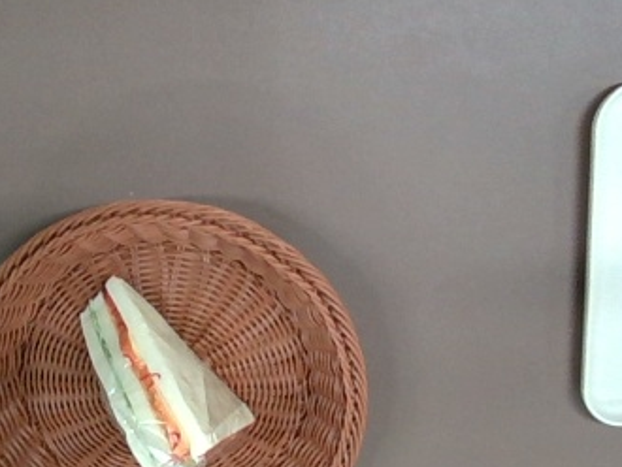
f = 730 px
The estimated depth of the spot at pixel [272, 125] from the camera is 528 millimeters.
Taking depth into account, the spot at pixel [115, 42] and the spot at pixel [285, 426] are 311 millimeters apart.
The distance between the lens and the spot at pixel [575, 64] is 543 millimeters.
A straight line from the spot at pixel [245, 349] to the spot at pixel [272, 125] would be 167 millimeters long.
